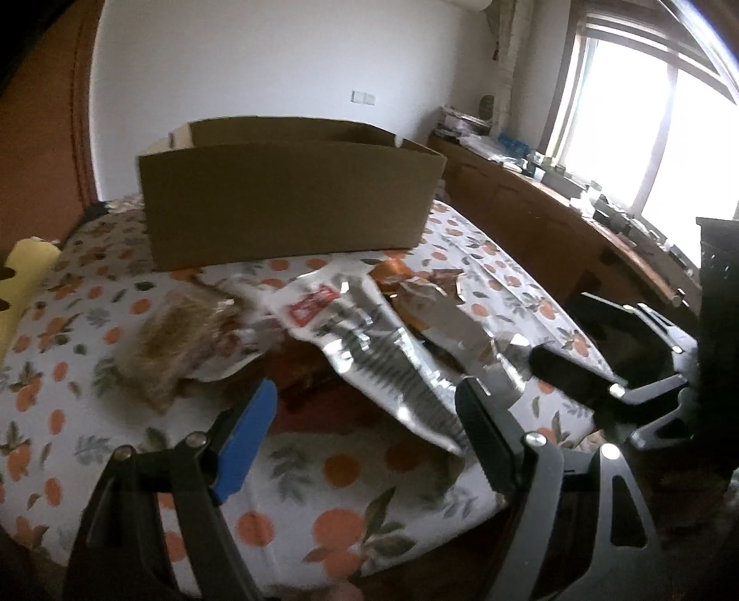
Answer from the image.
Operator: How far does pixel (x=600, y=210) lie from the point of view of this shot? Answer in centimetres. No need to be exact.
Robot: around 114 centimetres
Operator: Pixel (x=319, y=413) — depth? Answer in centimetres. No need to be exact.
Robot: around 17 centimetres
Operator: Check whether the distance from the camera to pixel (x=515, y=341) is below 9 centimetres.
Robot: no
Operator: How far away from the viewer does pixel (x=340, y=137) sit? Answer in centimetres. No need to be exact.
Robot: around 42 centimetres
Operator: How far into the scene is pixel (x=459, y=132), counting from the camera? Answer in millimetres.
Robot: around 1695 millimetres
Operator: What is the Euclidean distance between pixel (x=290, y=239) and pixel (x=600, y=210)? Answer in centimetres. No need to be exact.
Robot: around 174 centimetres
